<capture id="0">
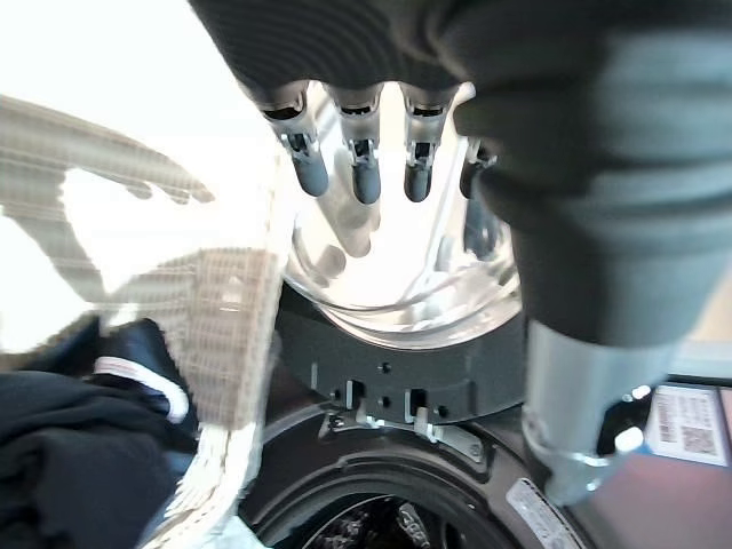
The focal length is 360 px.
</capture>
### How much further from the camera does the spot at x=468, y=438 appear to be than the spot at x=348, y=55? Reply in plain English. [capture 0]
Approximately 27.9 centimeters.

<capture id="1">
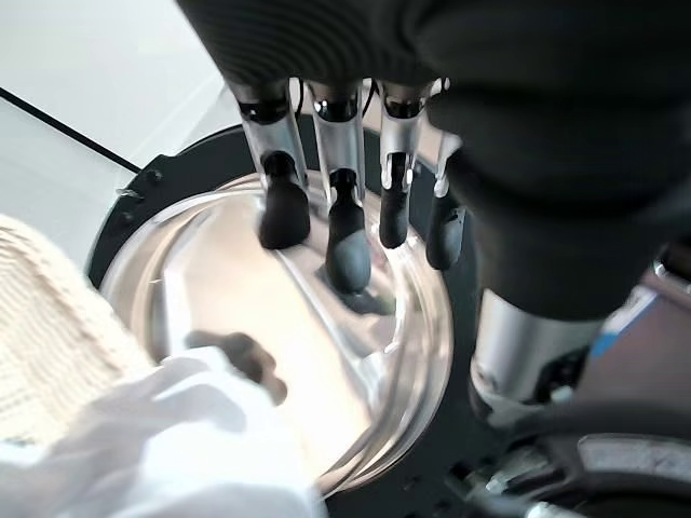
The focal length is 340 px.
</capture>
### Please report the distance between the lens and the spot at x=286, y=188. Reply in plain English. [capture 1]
It's about 13.1 centimeters away.

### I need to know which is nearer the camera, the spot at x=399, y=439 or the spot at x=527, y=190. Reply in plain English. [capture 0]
The spot at x=527, y=190 is closer.

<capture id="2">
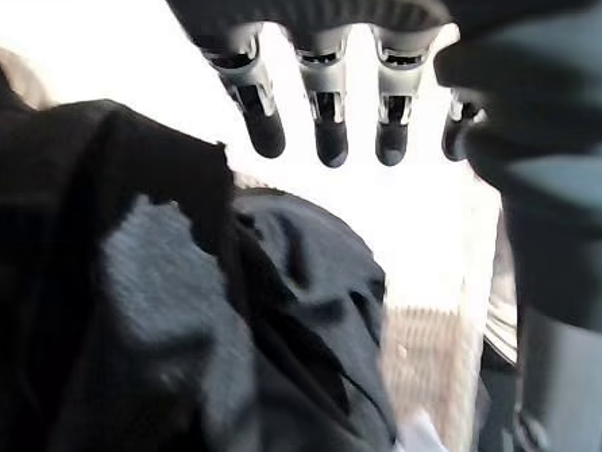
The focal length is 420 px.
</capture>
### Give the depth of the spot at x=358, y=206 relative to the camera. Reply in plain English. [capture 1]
Maybe 15.0 centimeters.

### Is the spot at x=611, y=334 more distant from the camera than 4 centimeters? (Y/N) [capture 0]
Y

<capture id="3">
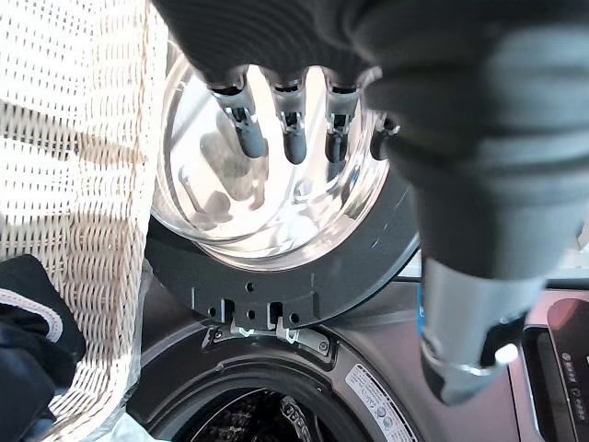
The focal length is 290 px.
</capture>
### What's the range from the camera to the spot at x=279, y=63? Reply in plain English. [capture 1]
Looks like 7.6 centimeters.

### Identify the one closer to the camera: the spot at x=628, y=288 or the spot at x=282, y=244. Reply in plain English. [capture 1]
Closer: the spot at x=628, y=288

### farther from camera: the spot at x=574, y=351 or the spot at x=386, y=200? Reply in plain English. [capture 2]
Farther: the spot at x=386, y=200

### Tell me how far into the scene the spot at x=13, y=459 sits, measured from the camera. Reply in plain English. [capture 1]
14.4 centimeters from the camera.

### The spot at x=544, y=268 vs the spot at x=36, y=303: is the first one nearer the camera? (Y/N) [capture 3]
Y

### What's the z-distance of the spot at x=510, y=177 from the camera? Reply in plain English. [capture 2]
Looks like 6.2 centimeters.

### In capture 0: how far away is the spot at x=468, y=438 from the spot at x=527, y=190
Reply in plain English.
Somewhere around 34.0 centimeters.

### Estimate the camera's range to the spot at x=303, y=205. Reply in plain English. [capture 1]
13.3 centimeters or so.

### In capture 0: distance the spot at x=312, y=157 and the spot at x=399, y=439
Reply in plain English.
Approximately 32.2 centimeters.

